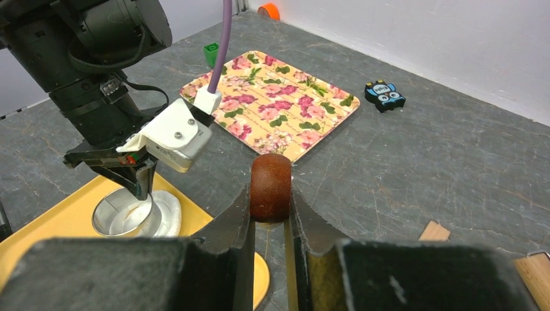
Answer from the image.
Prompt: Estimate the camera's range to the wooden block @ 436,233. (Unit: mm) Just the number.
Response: 336

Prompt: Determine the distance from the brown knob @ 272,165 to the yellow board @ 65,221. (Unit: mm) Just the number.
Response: 409

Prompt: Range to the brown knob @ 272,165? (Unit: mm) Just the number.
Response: 103

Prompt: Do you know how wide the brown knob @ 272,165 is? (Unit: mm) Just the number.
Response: 15

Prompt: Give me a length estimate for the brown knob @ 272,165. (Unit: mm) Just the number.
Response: 26

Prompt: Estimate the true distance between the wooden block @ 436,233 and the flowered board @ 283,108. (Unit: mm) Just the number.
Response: 310

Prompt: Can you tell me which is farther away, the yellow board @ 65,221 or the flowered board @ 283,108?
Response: flowered board

